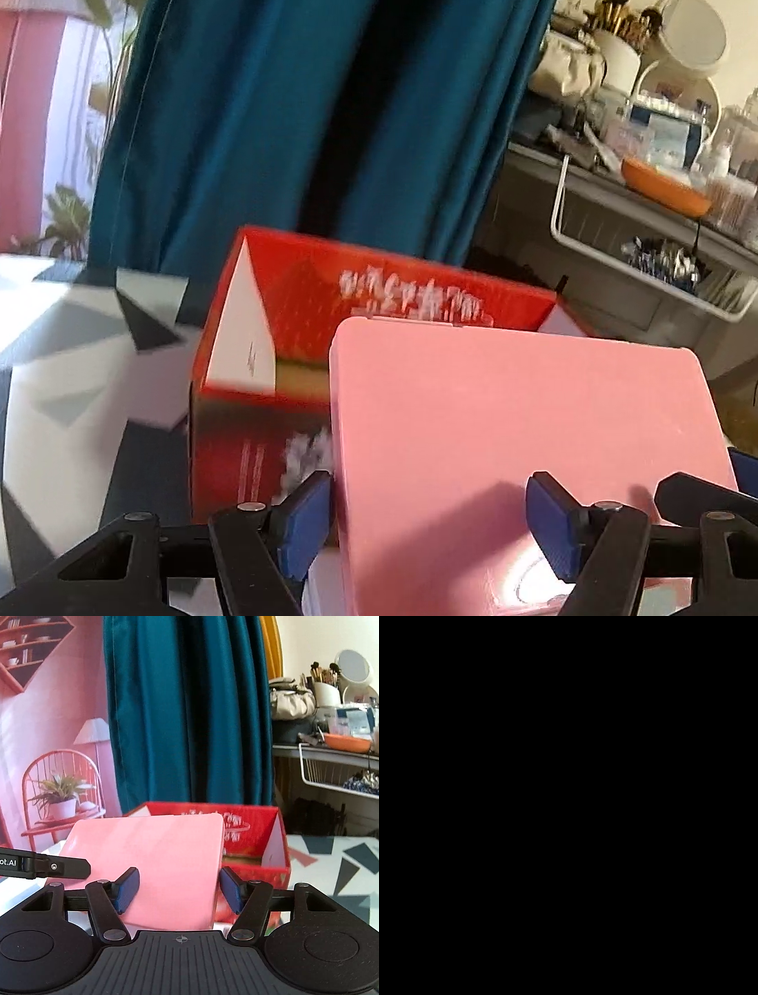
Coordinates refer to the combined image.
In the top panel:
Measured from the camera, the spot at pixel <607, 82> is 899 mm away.
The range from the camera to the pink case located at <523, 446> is 161 mm.
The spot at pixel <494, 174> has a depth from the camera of 668 mm.
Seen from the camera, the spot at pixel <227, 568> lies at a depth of 74 mm.
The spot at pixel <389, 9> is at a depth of 505 mm.
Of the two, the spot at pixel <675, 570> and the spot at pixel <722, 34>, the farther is the spot at pixel <722, 34>.
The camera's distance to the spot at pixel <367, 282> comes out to 445 mm.
